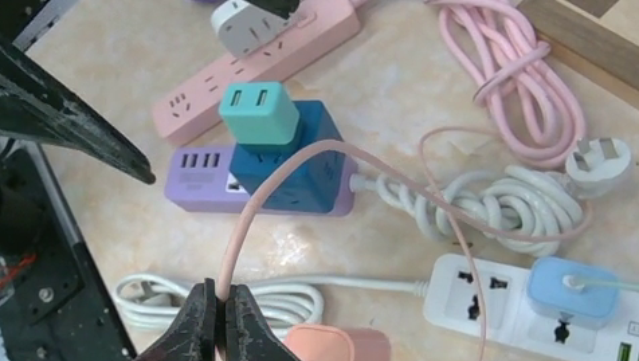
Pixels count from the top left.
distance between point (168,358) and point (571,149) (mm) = 368
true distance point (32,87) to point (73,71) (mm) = 557
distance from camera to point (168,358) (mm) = 91
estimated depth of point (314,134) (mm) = 391
